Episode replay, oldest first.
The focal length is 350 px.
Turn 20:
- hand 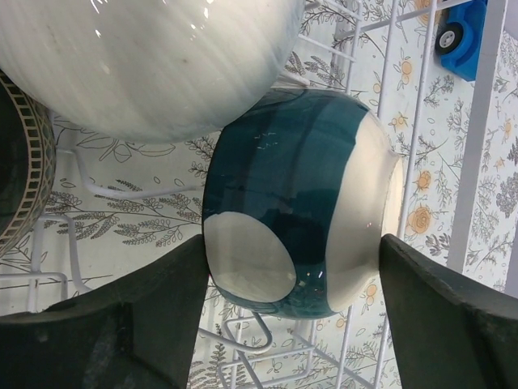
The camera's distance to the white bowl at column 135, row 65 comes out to 4.0 inches.
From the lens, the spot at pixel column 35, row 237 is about 7.4 inches away.
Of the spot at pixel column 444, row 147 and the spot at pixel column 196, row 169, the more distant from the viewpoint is the spot at pixel column 444, row 147.
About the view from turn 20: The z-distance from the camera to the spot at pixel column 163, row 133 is 4.8 inches.
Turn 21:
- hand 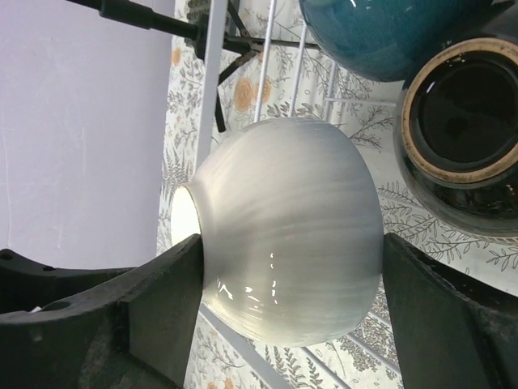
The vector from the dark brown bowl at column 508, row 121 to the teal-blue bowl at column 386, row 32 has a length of 3.5 inches.
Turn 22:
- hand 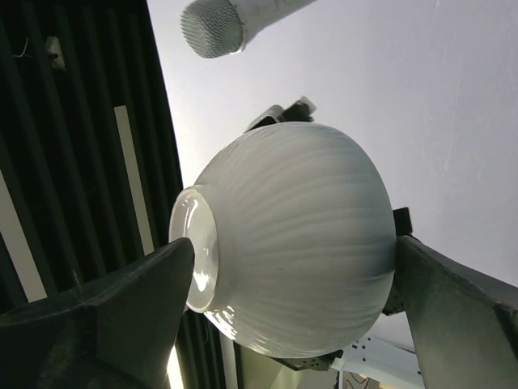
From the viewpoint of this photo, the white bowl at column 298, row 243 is 4.9 inches away.
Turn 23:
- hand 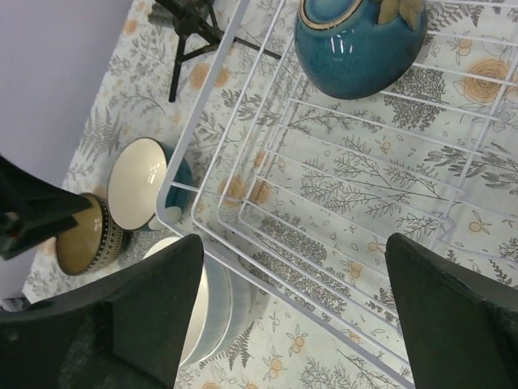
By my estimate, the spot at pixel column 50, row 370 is 2.5 inches from the camera.
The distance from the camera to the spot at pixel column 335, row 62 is 11.6 inches.
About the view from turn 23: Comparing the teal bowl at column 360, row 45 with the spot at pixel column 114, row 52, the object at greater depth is the spot at pixel column 114, row 52.
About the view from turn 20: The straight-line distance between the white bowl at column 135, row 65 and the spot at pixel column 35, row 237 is 5.1 inches.
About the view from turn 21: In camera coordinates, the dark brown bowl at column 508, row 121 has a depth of 4.4 inches.
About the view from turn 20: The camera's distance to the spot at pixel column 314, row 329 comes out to 11.1 inches.
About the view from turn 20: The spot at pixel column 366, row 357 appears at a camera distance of 12.4 inches.
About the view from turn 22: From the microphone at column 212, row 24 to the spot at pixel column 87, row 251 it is 93.0 inches.
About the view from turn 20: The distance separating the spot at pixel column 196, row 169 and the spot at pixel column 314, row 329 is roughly 6.4 inches.
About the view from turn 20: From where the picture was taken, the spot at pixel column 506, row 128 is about 15.4 inches away.
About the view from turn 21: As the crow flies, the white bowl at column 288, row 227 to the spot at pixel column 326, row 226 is 0.6 inches.
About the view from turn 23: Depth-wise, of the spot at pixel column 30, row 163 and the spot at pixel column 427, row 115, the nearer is the spot at pixel column 427, row 115.
